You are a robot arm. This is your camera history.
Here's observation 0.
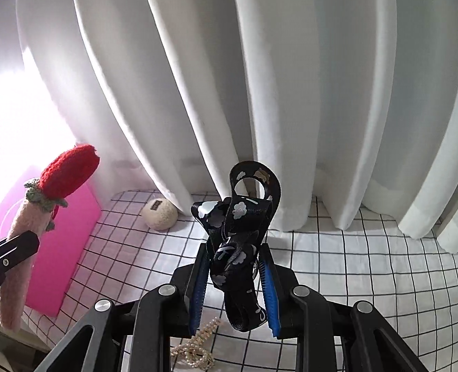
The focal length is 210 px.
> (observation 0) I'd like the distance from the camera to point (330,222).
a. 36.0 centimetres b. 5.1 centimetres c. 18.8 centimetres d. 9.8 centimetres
a
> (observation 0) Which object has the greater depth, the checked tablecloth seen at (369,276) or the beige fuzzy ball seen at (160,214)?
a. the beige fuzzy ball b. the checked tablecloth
a
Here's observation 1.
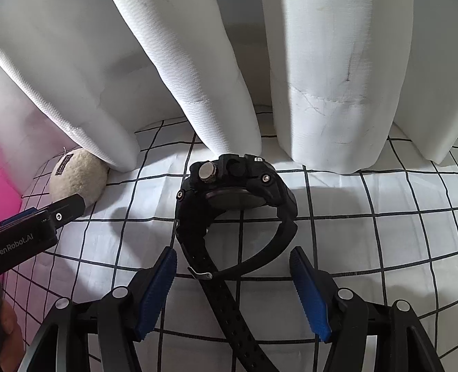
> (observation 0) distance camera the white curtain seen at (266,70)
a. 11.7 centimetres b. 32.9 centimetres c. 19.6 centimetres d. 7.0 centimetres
c
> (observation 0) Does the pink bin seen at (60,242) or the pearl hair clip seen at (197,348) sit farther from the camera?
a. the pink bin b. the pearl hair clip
a
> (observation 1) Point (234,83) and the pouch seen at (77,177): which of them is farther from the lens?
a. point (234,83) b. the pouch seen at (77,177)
b
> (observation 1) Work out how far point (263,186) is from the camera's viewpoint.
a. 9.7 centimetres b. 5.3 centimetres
a
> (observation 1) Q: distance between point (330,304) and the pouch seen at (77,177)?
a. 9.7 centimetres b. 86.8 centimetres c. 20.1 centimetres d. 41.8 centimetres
c
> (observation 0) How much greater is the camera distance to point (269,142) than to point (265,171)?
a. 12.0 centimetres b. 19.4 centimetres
a
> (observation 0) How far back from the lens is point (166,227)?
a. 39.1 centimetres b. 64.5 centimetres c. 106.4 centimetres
a
